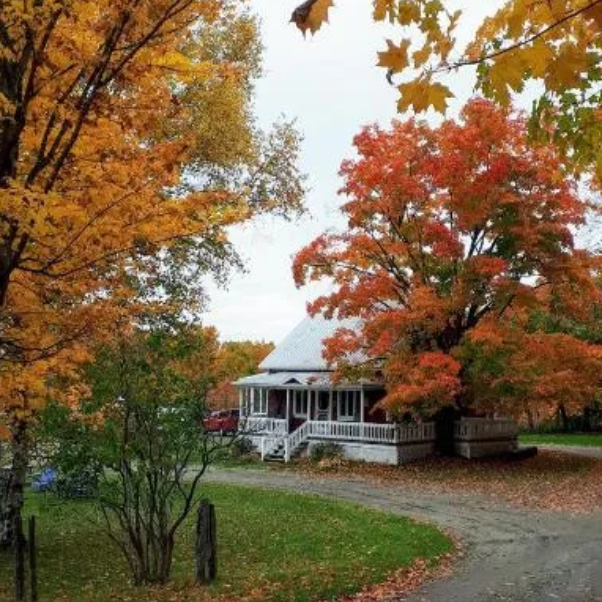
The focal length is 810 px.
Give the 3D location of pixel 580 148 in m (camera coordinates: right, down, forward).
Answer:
(1.96, -1.07, 5.54)

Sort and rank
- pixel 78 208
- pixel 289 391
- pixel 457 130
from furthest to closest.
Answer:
pixel 289 391 > pixel 457 130 > pixel 78 208

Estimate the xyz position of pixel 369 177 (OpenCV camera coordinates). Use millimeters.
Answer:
(2299, -4129, 26864)

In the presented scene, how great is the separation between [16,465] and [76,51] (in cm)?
1027

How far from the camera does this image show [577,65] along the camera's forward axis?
2.97 m

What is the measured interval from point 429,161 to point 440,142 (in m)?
0.75

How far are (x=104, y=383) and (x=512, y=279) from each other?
18.8m

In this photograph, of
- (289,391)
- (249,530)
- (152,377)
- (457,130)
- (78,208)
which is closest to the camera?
(78,208)

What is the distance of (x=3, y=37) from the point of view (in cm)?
738

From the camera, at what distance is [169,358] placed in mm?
12130

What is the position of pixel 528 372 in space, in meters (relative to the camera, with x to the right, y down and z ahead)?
(7.45, 2.35, 25.95)

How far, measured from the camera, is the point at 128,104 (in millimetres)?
8636

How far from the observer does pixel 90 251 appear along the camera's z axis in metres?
8.45

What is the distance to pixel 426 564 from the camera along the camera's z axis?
12.8 meters

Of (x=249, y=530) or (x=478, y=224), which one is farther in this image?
(x=478, y=224)

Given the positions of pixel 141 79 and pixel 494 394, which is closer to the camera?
pixel 141 79

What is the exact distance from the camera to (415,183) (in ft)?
87.7

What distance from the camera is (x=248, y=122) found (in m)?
22.5

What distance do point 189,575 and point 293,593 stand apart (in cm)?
357

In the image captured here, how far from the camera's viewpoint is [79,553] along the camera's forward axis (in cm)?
1678

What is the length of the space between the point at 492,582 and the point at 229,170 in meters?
13.9

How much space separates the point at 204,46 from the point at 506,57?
20.6m

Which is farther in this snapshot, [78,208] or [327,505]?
[327,505]
